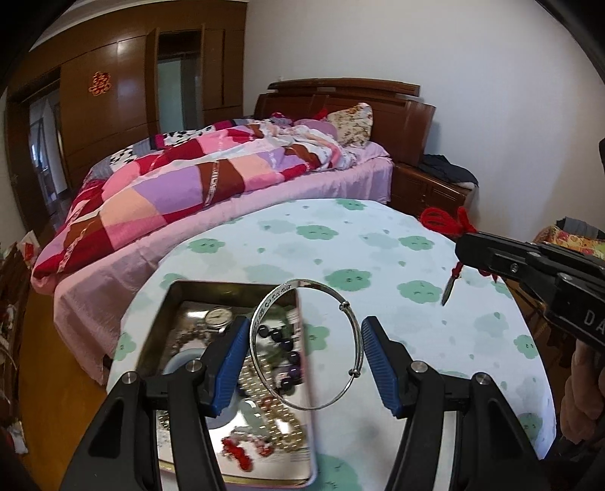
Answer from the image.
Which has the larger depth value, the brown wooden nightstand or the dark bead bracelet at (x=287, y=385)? brown wooden nightstand
